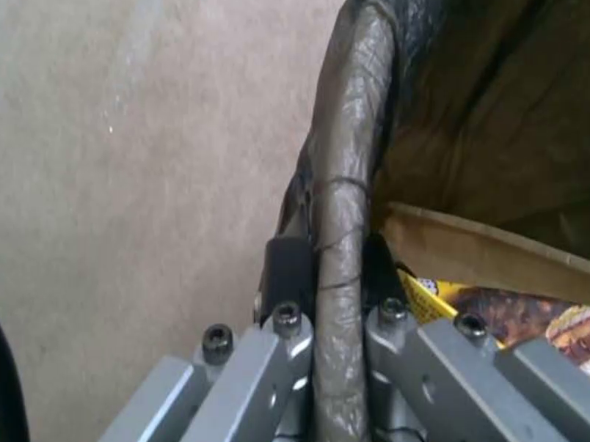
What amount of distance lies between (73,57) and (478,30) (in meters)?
0.530

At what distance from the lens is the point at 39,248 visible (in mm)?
405

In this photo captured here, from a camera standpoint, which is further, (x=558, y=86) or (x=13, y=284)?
(x=13, y=284)

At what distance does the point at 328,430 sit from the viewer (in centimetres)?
9.3

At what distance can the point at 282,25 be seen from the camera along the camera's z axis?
55.8cm

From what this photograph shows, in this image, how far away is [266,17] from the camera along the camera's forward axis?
1.839ft

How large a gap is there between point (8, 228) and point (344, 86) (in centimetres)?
45.7

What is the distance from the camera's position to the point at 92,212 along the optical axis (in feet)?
1.394

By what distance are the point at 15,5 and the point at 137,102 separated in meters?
0.238

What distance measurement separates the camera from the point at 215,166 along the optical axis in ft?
1.518

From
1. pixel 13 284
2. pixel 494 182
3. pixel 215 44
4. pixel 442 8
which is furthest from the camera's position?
pixel 215 44

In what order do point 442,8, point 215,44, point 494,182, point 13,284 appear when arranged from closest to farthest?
point 442,8
point 494,182
point 13,284
point 215,44

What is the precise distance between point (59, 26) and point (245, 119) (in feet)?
0.989

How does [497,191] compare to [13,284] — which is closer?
[497,191]

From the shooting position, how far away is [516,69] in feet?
0.600

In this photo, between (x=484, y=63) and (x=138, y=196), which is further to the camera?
(x=138, y=196)

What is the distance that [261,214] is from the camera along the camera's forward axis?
1.472 ft

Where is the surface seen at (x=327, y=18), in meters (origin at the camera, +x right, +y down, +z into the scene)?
(0.052, -0.245, 0.574)

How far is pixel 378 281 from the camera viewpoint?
0.112 m

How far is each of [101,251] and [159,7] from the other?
30.6 centimetres

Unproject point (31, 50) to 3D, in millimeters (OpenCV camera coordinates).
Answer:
(-375, -182, 495)

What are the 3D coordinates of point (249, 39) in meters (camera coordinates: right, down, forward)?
(-0.069, -0.207, 0.541)

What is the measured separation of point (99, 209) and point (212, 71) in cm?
21.1
